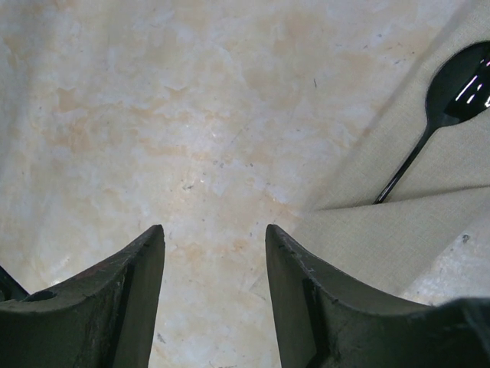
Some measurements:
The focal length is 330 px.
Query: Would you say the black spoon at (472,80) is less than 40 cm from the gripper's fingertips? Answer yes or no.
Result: Yes.
